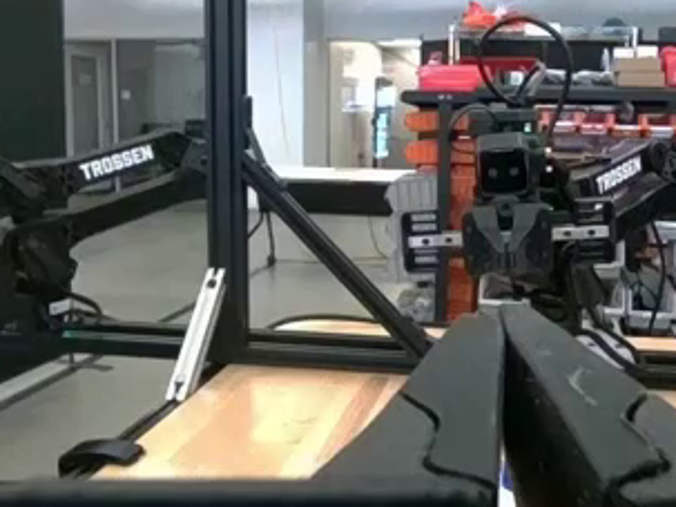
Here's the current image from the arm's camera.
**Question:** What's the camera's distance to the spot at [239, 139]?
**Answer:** About 79.5 cm

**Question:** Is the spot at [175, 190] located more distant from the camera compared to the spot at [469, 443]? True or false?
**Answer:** True

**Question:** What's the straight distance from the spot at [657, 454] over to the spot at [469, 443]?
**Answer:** About 1.6 cm

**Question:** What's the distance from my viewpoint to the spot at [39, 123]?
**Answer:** About 307.9 cm

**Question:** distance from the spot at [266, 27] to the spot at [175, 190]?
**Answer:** About 422.3 cm

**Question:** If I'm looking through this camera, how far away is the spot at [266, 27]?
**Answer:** About 483.6 cm

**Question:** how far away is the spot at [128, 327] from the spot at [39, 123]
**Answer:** About 246.0 cm

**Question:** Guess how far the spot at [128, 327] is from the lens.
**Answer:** About 89.8 cm

